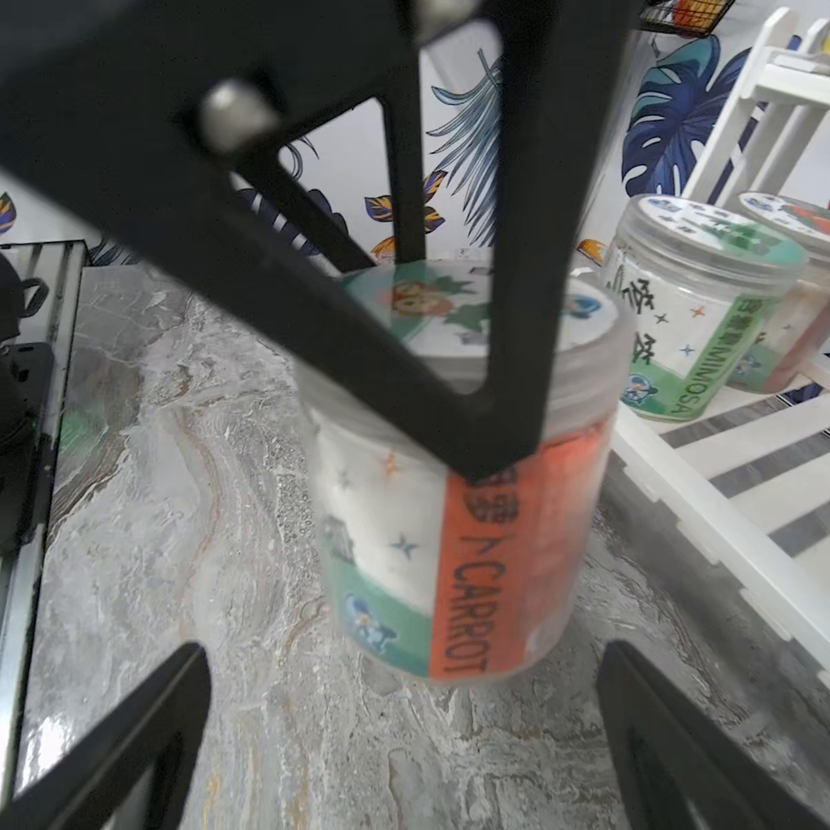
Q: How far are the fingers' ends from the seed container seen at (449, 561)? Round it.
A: approximately 0.02 meters
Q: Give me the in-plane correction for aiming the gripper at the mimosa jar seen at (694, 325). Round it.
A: right by 0.13 meters and up by 0.02 meters
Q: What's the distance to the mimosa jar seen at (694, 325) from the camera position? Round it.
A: approximately 0.22 meters
